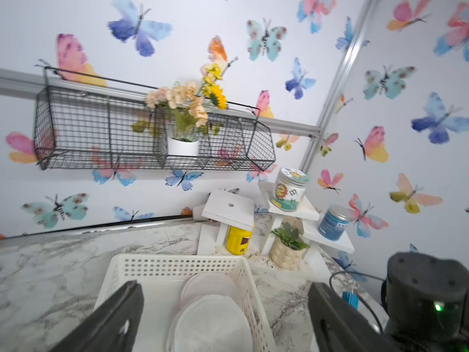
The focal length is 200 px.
Camera distance of the plant pot located at 287,258? Round it. Tell me briefly. The distance between the lens and the plant pot located at 287,258 is 0.63 m.
how long the blue jar located at 336,220 in real life
Round it. Tell me briefly. The longest measurement of the blue jar located at 336,220 is around 0.10 m.
